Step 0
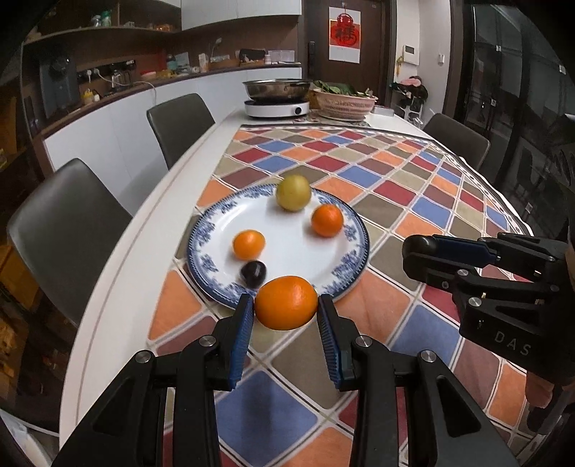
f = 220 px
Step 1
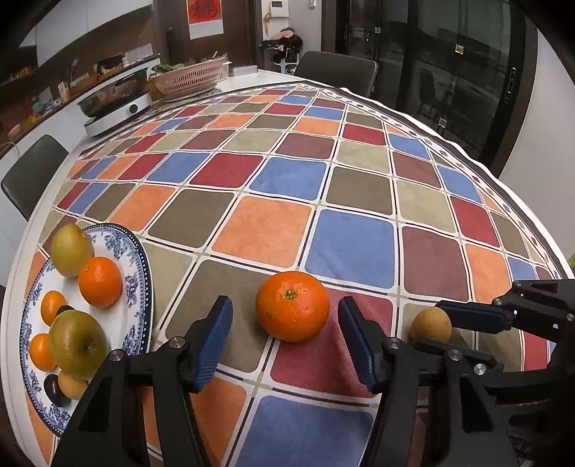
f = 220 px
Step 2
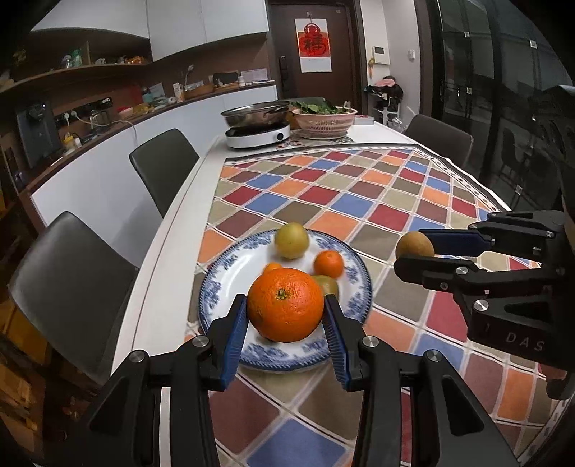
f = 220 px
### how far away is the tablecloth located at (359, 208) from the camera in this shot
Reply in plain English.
The camera is separated from the tablecloth located at (359, 208) by 394 mm.

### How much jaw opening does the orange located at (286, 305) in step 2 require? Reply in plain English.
The orange located at (286, 305) in step 2 is approximately 40 mm in width.

